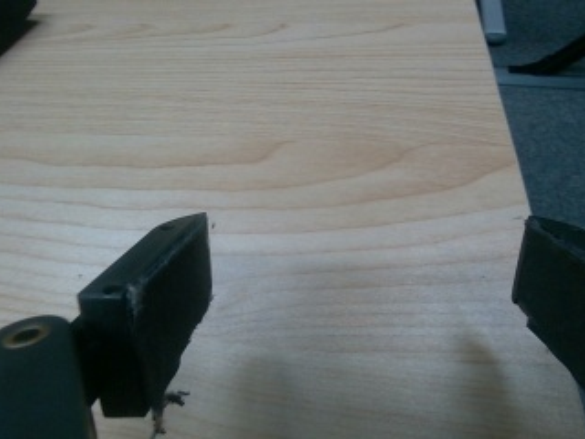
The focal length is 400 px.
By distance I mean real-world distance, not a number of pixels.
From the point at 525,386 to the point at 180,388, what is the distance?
0.094 metres

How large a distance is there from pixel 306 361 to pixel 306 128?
98 mm

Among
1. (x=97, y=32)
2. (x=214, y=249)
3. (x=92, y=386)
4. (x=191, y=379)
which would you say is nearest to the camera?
(x=92, y=386)

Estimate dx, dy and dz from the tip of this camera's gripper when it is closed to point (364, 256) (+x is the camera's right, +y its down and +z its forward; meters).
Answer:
(0.007, 0.004, 0.019)

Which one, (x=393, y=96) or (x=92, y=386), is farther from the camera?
(x=393, y=96)

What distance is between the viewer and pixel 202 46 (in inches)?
8.62

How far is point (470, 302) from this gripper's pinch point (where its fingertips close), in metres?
0.041

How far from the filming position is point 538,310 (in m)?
0.081

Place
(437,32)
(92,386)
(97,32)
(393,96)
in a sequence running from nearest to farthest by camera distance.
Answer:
(92,386) → (393,96) → (437,32) → (97,32)

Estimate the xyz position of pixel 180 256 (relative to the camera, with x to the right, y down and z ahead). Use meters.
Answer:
(-0.022, 0.008, 0.082)

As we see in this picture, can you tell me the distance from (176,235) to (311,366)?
5.5 centimetres

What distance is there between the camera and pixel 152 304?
0.235ft

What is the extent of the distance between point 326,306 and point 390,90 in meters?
0.110

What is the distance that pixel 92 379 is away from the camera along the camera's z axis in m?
0.068

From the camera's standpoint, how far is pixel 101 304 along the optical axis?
65 millimetres

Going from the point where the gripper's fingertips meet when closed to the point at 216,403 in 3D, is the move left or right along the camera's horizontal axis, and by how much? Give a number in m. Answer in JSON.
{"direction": "left", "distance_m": 0.038}

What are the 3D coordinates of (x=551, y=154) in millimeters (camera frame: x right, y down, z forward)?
(605, -152, 880)

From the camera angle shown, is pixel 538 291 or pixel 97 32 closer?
pixel 538 291

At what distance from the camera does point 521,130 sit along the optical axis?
36.76 inches

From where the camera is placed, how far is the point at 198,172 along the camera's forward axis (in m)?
0.162

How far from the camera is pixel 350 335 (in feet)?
0.379

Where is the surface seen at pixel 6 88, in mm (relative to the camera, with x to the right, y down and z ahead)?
(-147, -67, 215)

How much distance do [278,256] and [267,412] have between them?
0.158 ft

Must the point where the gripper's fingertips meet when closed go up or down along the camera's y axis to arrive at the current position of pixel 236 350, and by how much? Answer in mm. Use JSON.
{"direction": "down", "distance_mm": 30}

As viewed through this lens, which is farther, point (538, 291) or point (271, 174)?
point (271, 174)

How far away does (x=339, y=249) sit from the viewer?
0.439 ft

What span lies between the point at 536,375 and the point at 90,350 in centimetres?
10.7
